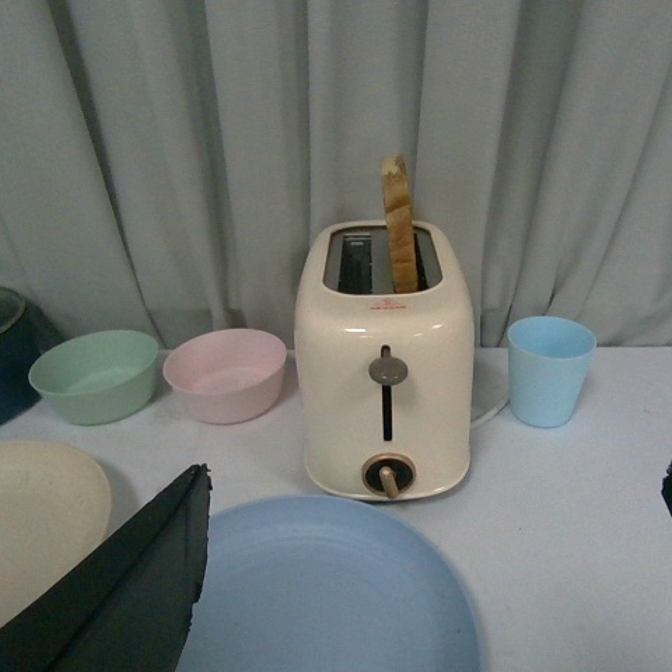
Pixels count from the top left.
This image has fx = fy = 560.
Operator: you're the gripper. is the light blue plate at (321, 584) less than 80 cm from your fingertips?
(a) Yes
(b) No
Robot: (a) Yes
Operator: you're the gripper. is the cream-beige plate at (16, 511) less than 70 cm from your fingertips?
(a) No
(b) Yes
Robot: (b) Yes
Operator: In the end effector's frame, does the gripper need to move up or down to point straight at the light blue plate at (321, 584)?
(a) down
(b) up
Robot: (a) down
